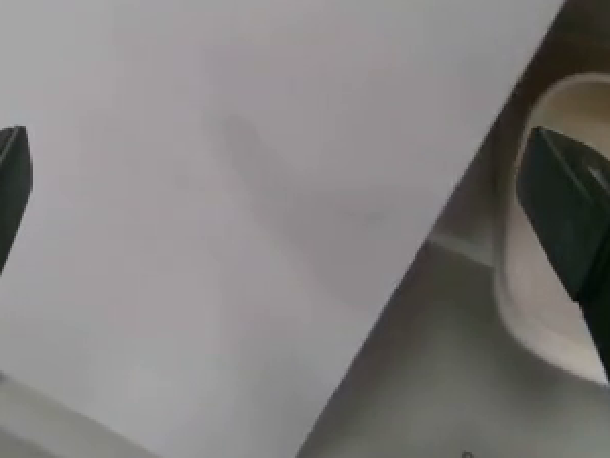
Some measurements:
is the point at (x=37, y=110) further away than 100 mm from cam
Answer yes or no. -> yes
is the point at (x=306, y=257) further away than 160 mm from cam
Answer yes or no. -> yes
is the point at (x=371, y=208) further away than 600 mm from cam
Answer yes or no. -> no
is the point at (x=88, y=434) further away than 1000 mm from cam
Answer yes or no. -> no
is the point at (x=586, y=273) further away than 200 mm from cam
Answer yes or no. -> no
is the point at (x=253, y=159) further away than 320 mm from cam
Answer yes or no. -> no
